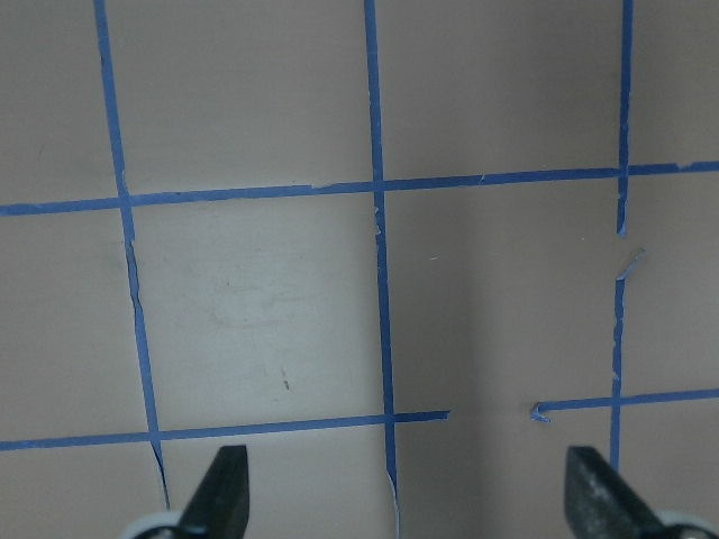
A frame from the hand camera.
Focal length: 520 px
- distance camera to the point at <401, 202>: 50.8 cm
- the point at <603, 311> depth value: 53.7 cm
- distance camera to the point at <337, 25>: 47.8 cm
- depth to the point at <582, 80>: 49.7 cm
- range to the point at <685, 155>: 51.3 cm
